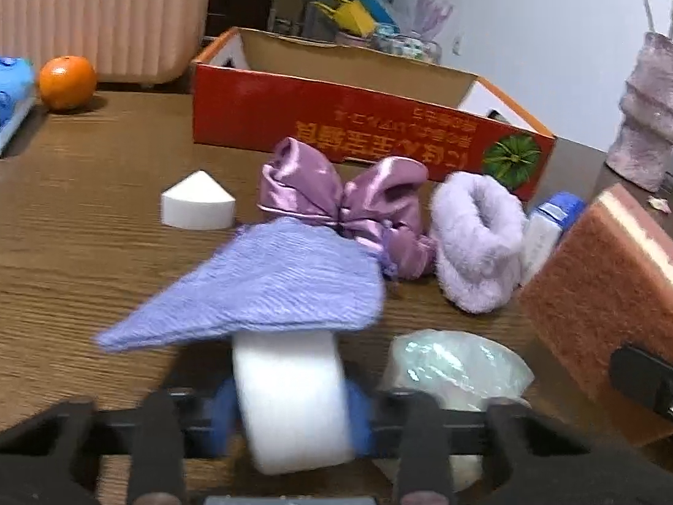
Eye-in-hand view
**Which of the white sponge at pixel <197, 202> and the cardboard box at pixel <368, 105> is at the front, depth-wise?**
the white sponge

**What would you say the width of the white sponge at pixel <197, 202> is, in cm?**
4.5 cm

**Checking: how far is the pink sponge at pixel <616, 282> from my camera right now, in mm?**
142 mm

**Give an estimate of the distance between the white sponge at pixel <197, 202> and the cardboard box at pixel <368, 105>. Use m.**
0.173 m

